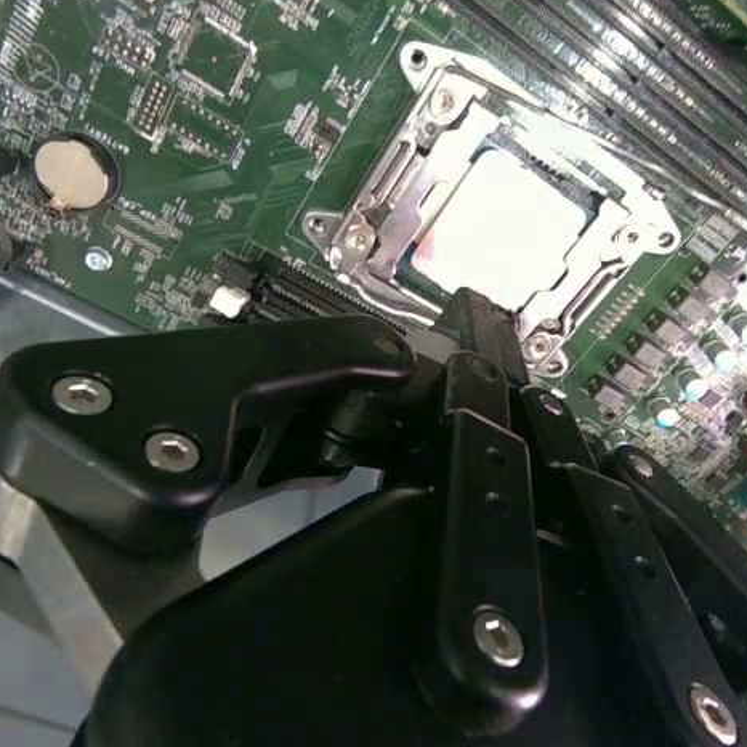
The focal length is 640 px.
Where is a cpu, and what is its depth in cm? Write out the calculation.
Pixel: (499, 226)
Endpoints: (449, 200), (555, 281)
Apparent span = sqrt((555 - 449)**2 + (281 - 200)**2) = 133 px
True span ~ 4.3 cm
Depth = focal length * true span / apparent span = 640 * 4.3 / 133 = 20.7 cm
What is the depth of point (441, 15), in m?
0.167
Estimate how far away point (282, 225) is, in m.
0.196
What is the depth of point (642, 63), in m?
0.173
